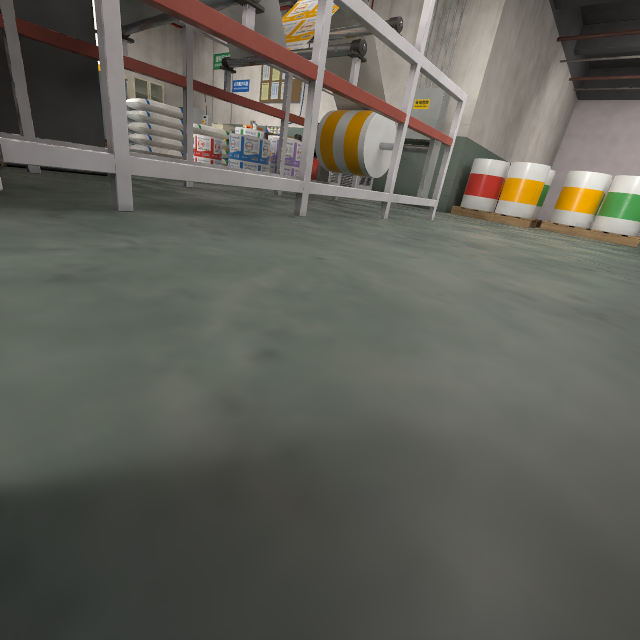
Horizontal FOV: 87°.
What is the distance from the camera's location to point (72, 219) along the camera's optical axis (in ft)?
3.063

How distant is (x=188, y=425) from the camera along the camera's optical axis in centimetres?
28.6

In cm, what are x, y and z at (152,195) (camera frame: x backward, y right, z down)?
(-169.6, -85.2, -63.3)

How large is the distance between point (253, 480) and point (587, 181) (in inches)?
227.55

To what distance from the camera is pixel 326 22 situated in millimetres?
1490

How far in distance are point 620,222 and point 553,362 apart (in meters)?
5.251

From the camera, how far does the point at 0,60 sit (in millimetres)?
1739

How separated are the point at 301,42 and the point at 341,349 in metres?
2.438

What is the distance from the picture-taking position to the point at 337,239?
51.22 inches

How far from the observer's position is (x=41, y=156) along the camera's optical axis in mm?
948

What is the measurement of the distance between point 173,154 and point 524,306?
4446 millimetres

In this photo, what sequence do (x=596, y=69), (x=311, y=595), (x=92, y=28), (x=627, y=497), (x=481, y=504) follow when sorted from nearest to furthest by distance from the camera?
(x=311, y=595), (x=481, y=504), (x=627, y=497), (x=92, y=28), (x=596, y=69)

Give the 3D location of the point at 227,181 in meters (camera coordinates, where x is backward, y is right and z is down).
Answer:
(-1.409, -0.391, -0.585)

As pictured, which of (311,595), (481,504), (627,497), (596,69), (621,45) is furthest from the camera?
(596,69)

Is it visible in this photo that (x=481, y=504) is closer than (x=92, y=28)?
Yes

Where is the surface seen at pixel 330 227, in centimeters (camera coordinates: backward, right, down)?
(-159.3, 5.0, -44.2)

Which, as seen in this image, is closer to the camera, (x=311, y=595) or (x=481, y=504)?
(x=311, y=595)

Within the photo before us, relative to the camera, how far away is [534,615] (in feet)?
0.627

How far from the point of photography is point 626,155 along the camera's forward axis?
900.9 centimetres

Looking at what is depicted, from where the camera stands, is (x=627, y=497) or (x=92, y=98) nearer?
(x=627, y=497)

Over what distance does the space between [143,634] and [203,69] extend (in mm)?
10492

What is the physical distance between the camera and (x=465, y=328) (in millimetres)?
605

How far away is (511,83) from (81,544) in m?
7.178
